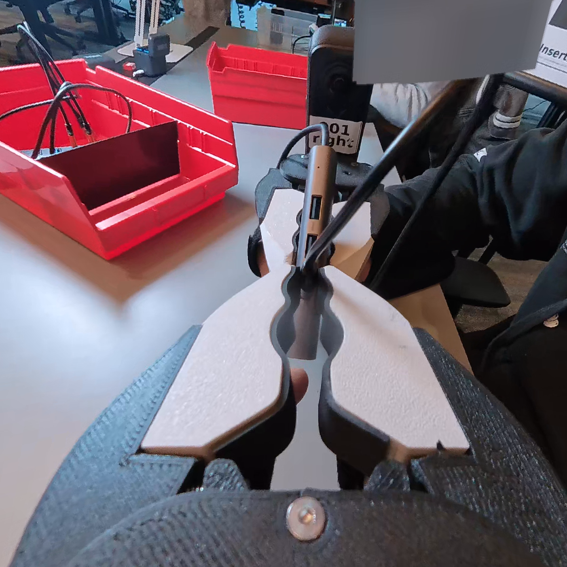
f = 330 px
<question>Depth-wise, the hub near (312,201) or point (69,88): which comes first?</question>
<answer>the hub near (312,201)</answer>
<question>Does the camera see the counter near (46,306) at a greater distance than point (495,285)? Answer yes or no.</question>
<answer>no</answer>
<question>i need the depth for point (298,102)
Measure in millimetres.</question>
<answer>roughly 696 millimetres</answer>
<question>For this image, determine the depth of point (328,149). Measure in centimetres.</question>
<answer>roughly 16.8 centimetres</answer>
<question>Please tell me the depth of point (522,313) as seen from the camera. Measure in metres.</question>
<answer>roughly 0.310 metres</answer>
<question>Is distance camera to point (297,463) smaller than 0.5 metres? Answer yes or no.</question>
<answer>yes</answer>
